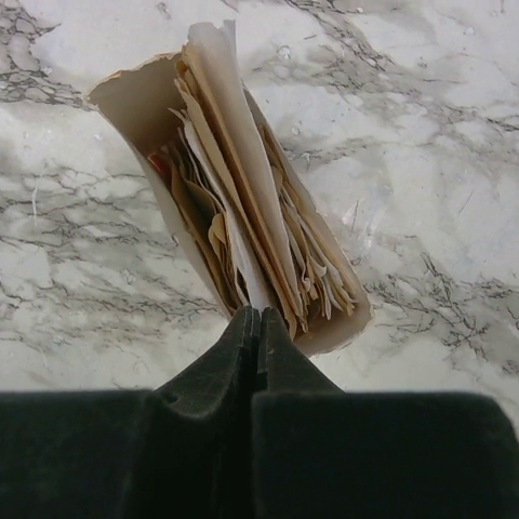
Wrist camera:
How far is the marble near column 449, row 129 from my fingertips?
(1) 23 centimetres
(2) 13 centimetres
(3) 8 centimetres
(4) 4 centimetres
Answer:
1
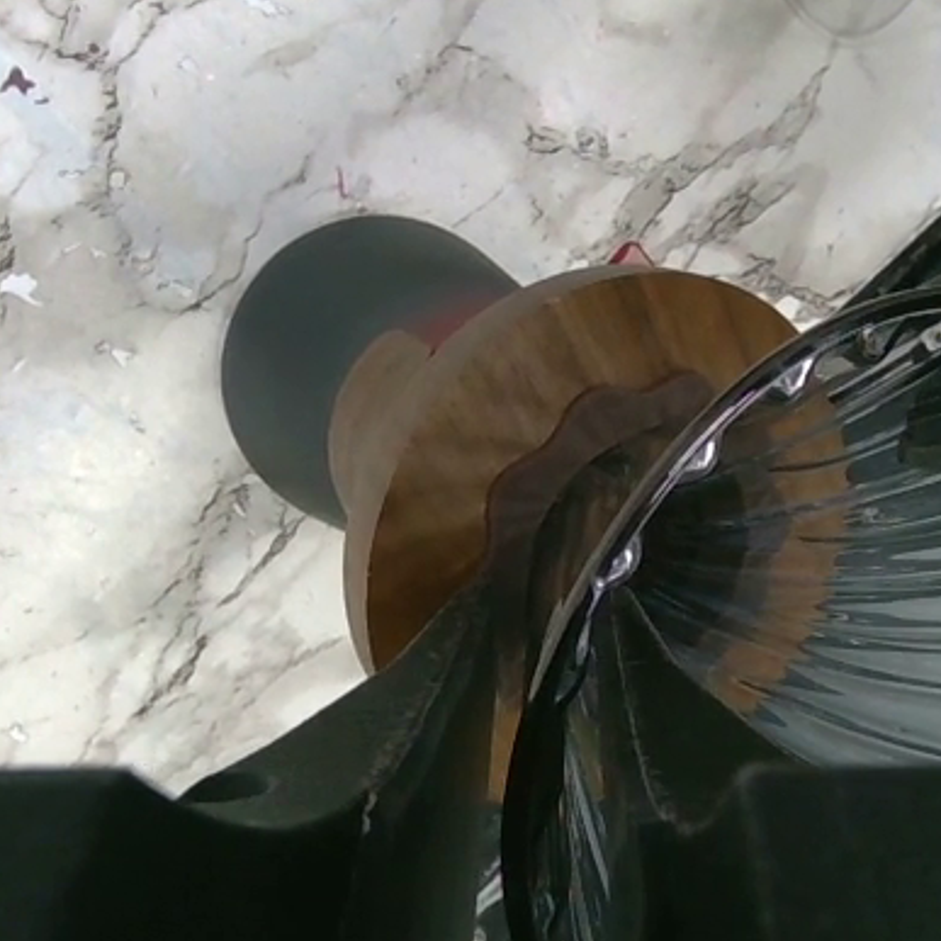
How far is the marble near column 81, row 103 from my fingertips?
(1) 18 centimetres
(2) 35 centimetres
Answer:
1
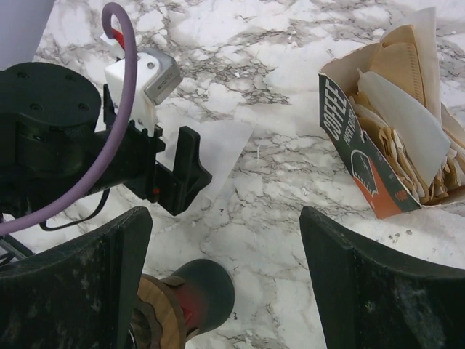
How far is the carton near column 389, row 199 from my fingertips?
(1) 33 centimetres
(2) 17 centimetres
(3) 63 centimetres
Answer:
2
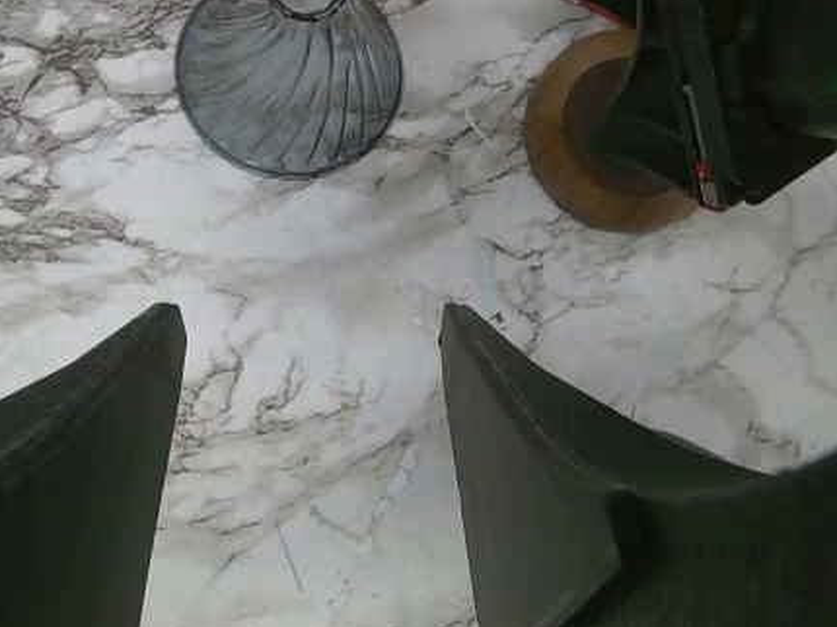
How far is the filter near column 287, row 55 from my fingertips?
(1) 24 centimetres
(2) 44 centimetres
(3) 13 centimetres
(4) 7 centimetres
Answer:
1
